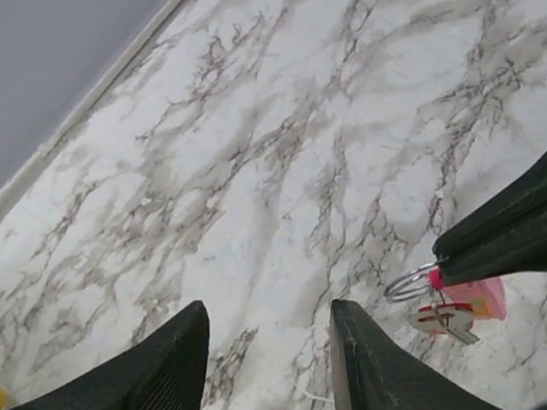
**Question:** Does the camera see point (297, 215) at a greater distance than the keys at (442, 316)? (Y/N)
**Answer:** Y

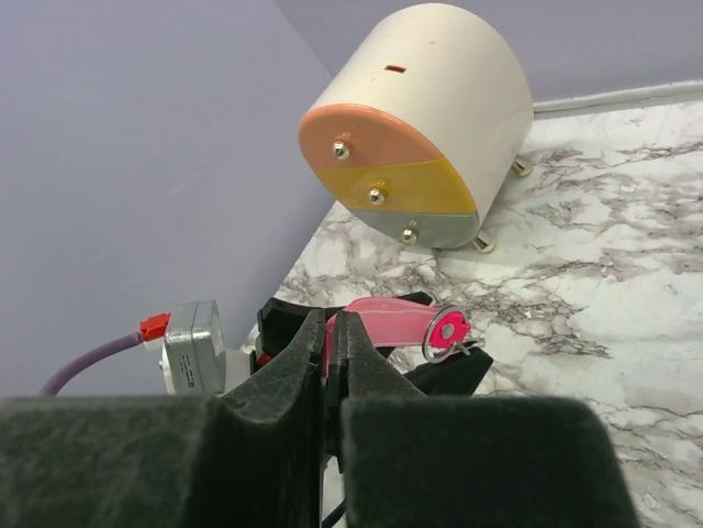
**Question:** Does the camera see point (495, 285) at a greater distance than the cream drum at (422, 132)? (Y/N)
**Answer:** Y

